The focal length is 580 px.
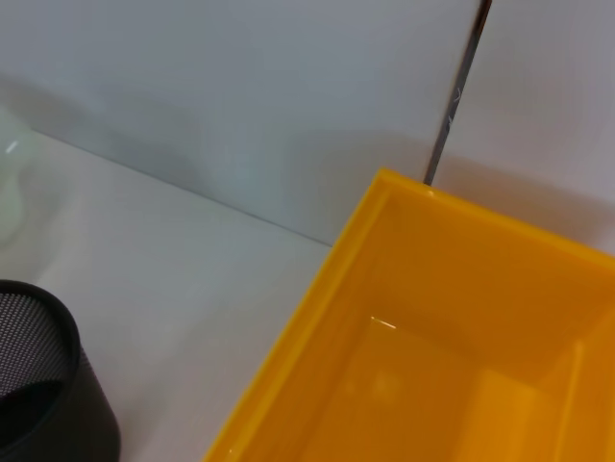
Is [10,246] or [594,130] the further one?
[10,246]

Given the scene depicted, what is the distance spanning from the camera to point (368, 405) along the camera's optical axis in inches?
13.52

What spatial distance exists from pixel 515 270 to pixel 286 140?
0.509ft

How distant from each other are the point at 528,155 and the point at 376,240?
0.294ft

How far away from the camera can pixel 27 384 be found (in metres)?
0.320

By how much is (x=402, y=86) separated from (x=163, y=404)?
0.220 metres

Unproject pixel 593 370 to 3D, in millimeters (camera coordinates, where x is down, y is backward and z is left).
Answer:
(69, -296, -141)

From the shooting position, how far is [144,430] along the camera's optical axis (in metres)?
0.325

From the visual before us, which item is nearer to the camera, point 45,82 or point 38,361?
point 38,361

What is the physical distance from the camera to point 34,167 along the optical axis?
44.2 centimetres

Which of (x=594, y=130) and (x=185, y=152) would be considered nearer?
(x=594, y=130)

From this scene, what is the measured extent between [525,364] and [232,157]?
0.228 meters

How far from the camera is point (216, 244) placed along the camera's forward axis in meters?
0.410

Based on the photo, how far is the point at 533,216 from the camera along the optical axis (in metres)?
0.331

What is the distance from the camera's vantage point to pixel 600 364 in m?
0.291

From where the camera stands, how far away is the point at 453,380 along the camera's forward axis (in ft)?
1.176

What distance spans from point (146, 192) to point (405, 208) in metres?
0.212

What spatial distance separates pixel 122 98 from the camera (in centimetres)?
40.1

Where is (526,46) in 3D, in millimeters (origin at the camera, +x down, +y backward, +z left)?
(-83, -263, -95)

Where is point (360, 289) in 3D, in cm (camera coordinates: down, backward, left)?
(3.2, -33.2, -2.7)

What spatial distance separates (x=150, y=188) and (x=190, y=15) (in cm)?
15.3

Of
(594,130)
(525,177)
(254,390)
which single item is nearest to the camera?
(254,390)

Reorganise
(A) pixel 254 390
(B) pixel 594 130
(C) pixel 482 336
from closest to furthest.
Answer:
(A) pixel 254 390, (B) pixel 594 130, (C) pixel 482 336
